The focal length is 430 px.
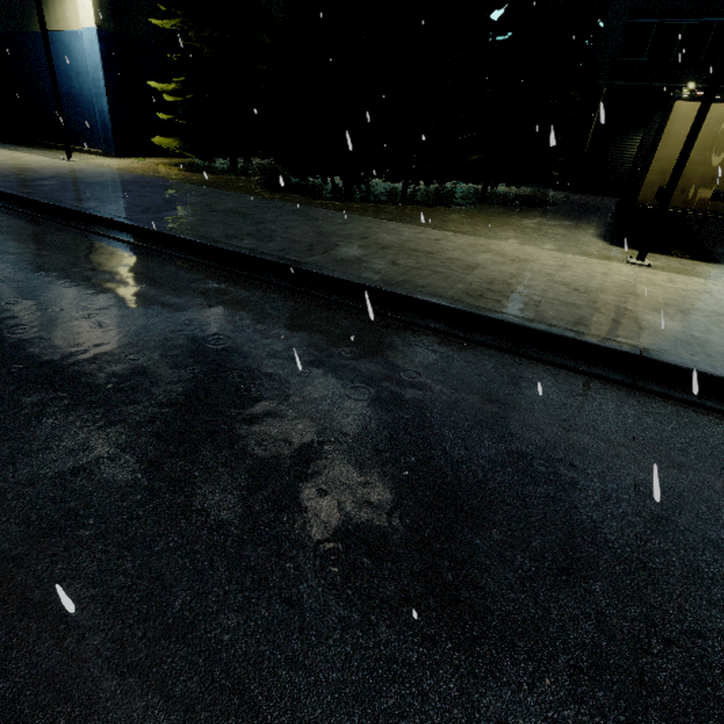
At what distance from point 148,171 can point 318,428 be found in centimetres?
1823

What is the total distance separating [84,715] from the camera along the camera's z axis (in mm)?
1921

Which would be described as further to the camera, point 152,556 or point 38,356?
point 38,356

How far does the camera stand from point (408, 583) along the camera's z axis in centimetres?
274

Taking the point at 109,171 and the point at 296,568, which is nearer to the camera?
the point at 296,568

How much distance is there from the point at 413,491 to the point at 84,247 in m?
8.16

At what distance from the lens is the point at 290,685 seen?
215 centimetres

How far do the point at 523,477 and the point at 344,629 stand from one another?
2.04 meters

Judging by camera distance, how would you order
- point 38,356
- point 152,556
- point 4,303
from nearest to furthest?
point 152,556
point 38,356
point 4,303

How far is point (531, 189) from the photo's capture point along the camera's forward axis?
80.8ft

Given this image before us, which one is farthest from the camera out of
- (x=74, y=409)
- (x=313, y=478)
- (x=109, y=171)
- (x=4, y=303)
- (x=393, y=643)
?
(x=109, y=171)

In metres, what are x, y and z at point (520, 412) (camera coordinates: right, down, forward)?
(1.64, 0.53, 4.66)

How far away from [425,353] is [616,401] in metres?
2.18

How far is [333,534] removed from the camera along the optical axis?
300cm

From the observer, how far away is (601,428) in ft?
14.9

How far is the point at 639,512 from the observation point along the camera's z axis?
355 cm

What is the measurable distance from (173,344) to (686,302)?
8317 mm

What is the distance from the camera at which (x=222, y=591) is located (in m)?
2.53

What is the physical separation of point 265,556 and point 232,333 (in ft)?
11.2

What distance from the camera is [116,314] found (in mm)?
5710

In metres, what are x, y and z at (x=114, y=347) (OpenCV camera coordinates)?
(-2.92, -0.17, 4.94)

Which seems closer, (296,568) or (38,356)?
(296,568)

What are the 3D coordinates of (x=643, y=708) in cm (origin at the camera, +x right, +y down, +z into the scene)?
(143, 177, 230)
